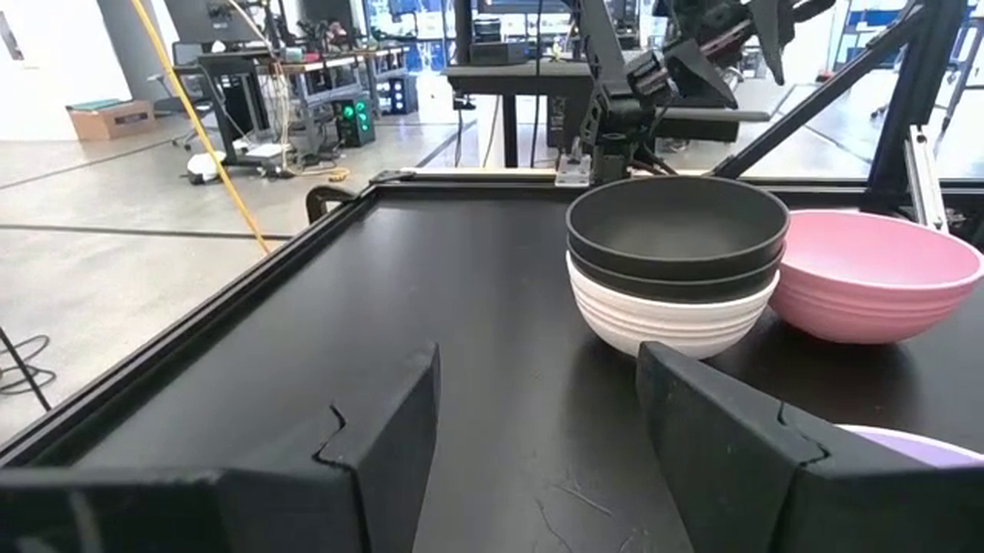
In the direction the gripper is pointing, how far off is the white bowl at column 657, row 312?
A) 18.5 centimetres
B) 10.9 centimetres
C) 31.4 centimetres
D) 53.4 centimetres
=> A)
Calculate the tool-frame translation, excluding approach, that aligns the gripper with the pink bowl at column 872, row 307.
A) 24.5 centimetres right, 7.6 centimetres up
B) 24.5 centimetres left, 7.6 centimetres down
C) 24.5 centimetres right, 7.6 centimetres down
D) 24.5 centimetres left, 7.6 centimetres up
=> C)
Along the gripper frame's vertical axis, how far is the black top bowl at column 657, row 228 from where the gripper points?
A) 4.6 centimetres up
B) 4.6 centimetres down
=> B)
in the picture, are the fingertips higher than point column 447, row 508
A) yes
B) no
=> A)
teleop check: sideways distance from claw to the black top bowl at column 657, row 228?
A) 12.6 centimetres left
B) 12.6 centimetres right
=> B)
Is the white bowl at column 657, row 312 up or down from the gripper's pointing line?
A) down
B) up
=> A)
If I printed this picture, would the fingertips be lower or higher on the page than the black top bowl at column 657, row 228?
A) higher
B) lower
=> B)
